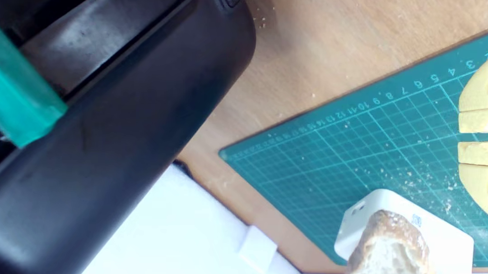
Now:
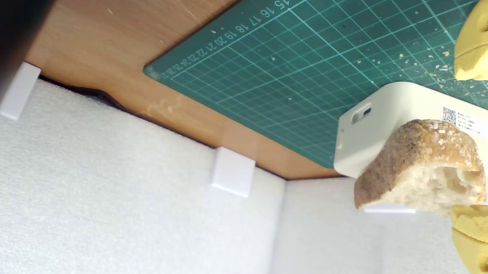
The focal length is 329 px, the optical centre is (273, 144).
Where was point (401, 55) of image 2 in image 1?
[382, 170]
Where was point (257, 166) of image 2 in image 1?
[278, 251]
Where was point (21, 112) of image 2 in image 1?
hidden
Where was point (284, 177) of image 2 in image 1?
[299, 270]
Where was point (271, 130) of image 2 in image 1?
[294, 215]
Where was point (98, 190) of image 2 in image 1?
[157, 231]
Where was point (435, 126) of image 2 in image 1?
[392, 215]
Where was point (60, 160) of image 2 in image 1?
[141, 202]
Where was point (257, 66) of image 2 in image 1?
[291, 161]
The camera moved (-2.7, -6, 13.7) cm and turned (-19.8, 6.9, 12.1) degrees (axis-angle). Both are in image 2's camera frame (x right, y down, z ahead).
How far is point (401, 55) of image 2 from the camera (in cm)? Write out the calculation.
In image 1: (382, 170)
Lens distortion: small
Corrected for the turn = (382, 170) rotated by (19.8, -6.9, -12.1) degrees = (334, 36)
Disparity in x = 334 - 401 = -67 px
Pixels from centre = 334 - 273 = 61 px
Depth = (focal length * move right - pixels from centre * move ahead) / disparity = (329 * (-2.7) - 61 * 13.7) / (-67) = (-888.3 - 835.7) / (-67) = -1724 / (-67) = 25.7 cm
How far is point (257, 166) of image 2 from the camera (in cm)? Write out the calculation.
In image 1: (278, 251)
Lens distortion: small
Corrected for the turn = (278, 251) rotated by (19.8, -6.9, -12.1) degrees = (248, 135)
Disparity in y = 135 - 166 = -31 px
Pixels from centre = 135 - 144 = -9 px
Depth = (focal length * move down - pixels from centre * move ahead) / disparity = (329 * (-6) - (-9) * 13.7) / (-31) = (-1974 - (-123.3)) / (-31) = -1850.7 / (-31) = 59.7 cm
